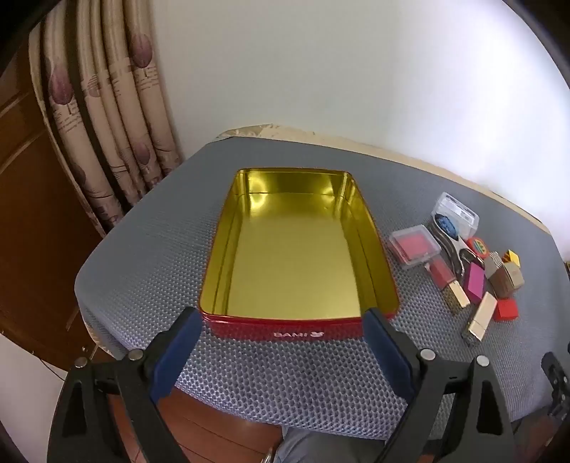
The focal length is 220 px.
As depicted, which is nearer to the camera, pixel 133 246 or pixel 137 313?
pixel 137 313

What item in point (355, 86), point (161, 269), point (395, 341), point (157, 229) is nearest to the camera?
point (395, 341)

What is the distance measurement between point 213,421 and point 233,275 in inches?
24.45

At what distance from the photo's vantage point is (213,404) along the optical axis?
16.7 centimetres

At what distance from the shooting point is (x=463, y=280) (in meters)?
0.245

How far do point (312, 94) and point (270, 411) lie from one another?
0.633 m

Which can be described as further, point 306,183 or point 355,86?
point 355,86

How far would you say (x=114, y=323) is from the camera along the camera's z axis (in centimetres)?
21.0

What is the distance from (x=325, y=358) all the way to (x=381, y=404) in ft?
0.270

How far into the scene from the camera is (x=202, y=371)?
0.610 ft

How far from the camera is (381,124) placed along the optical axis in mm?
463

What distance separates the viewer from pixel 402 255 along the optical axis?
0.280m

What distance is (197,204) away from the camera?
0.370 metres

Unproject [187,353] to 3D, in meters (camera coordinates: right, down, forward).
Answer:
(-0.043, 0.050, 0.086)

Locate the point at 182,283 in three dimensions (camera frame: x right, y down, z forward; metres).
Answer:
(-0.127, 0.048, 0.257)

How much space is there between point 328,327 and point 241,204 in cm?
24.9

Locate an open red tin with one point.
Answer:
(301, 329)

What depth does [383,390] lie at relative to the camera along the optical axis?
17.3cm
